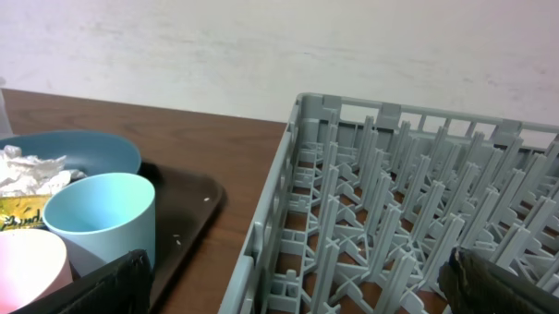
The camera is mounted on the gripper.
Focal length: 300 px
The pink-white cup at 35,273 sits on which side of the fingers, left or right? left
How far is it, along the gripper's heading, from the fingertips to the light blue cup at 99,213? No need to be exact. 15 centimetres
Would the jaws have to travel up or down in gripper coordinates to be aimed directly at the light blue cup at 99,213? down
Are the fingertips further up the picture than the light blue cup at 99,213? no
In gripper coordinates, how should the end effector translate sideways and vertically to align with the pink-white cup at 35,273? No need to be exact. left by 18 centimetres, down by 8 centimetres
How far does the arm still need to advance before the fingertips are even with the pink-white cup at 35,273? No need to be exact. 8 centimetres
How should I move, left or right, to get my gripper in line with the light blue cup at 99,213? left
